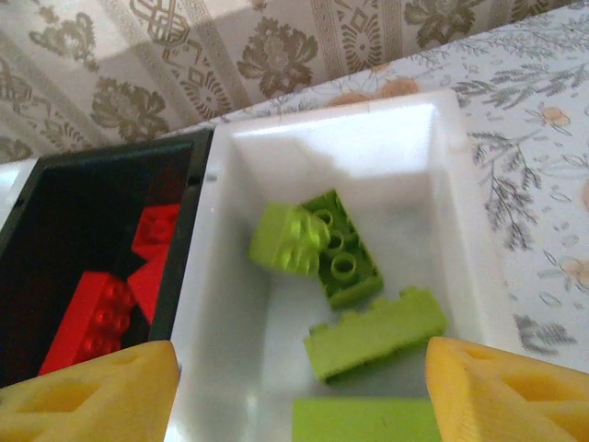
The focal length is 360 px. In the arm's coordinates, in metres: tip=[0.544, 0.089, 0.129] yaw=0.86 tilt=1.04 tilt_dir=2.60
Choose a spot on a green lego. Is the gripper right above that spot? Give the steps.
Green lego: pixel (366, 336)
Going straight down, the gripper lands at: (347, 395)
Gap right in the picture ~ 0.011 m
Gap up in the picture ~ 0.024 m
Picture right, in the arm's axes = (cos(yaw), sin(yaw)) = (cos(0.86), sin(0.86)) = (0.652, 0.758)
Picture up, in the arm's axes = (-sin(yaw), cos(yaw)) = (-0.758, 0.652)
Move = gap right * picture right + gap up * picture up = 0.011 * (0.652, 0.758) + 0.024 * (-0.758, 0.652) = (-0.011, 0.024) m
New position = tip + move = (0.544, 0.089) + (-0.011, 0.024) = (0.533, 0.113) m
Length of the move = sqrt((-0.011)**2 + 0.024**2) = 0.026 m
Lined up (within 0.02 m)? 0.026 >= 0.02, so no
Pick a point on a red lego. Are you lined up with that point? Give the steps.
Red lego: pixel (95, 321)
Going straight down, the gripper lands at: (347, 395)
Gap right in the picture ~ -0.145 m
Gap up in the picture ~ 0.046 m
Picture right, in the arm's axes = (cos(yaw), sin(yaw)) = (cos(0.86), sin(0.86)) = (0.652, 0.758)
Picture up, in the arm's axes = (-sin(yaw), cos(yaw)) = (-0.758, 0.652)
Move = gap right * picture right + gap up * picture up = -0.145 * (0.652, 0.758) + 0.046 * (-0.758, 0.652) = (-0.129, -0.080) m
New position = tip + move = (0.544, 0.089) + (-0.129, -0.080) = (0.415, 0.009) m
Length of the move = sqrt((-0.129)**2 + (-0.080)**2) = 0.152 m
Lined up (within 0.02 m)? 0.152 >= 0.02, so no
